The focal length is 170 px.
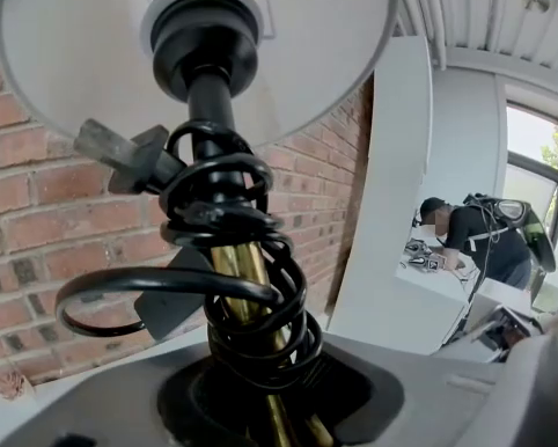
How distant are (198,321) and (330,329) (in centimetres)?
90.7

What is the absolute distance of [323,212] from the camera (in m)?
0.687

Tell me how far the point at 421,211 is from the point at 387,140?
2.312 ft

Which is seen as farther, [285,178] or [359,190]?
[359,190]

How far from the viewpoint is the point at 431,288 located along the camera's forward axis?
59.7 centimetres

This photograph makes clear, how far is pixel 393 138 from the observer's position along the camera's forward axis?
26.49 inches

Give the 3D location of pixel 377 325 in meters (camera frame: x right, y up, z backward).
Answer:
(0.536, -0.532, -0.759)

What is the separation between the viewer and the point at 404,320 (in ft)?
2.191

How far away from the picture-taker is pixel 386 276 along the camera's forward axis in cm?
73.7

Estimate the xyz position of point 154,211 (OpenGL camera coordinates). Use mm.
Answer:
(-210, 26, -263)

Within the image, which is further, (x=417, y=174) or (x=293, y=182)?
(x=417, y=174)

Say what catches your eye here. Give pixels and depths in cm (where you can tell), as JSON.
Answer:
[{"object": "cord coil", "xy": [266, 366]}, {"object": "brass stem", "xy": [252, 307], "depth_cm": 6.7}]

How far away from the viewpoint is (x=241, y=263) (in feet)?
0.224

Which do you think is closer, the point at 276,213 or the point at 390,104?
the point at 276,213

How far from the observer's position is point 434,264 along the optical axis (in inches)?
28.03

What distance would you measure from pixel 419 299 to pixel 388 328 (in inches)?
9.22

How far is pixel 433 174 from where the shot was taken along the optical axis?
143.3 cm

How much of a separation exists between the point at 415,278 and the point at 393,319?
0.766 feet
